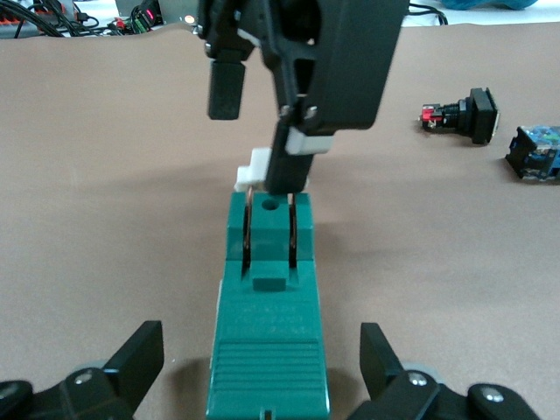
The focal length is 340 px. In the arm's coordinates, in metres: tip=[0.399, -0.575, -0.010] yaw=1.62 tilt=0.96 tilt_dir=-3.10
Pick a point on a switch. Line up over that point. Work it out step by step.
Switch: pixel (269, 325)
Going straight down, the gripper lands at: (261, 341)
Error right in the picture: about 0.006 m
Error up in the picture: about -0.010 m, after correcting for the viewing angle (in raw pixels, the point is above the landing spot)
Picture right, in the arm's axes = (cos(yaw), sin(yaw)) = (cos(1.62), sin(1.62)) = (-0.049, 0.999)
Picture up, in the arm's axes = (-sin(yaw), cos(yaw)) = (-0.999, -0.049)
Move = error right * picture right + error up * picture up = 0.006 * (-0.049, 0.999) + (-0.010) * (-0.999, -0.049) = (0.010, 0.006) m
Goal = tip + move = (0.399, -0.575) + (0.010, 0.006) = (0.409, -0.569) m
Length of the move = sqrt(0.010^2 + 0.006^2) = 0.012 m
Lined up before moving (within 0.02 m)? 0.012 < 0.02, so yes
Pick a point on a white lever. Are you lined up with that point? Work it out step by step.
White lever: pixel (254, 171)
Going straight down, the gripper lands at: (261, 341)
Error right in the picture: about -0.004 m
Error up in the picture: about 0.069 m
Picture right, in the arm's axes = (cos(yaw), sin(yaw)) = (cos(1.62), sin(1.62)) = (-0.049, 0.999)
Picture up, in the arm's axes = (-sin(yaw), cos(yaw)) = (-0.999, -0.049)
Move = error right * picture right + error up * picture up = -0.004 * (-0.049, 0.999) + 0.069 * (-0.999, -0.049) = (-0.069, -0.007) m
Goal = tip + move = (0.399, -0.575) + (-0.069, -0.007) = (0.330, -0.582) m
Length of the move = sqrt((-0.069)^2 + (-0.007)^2) = 0.069 m
Lined up (within 0.02 m)? 0.069 >= 0.02, so no
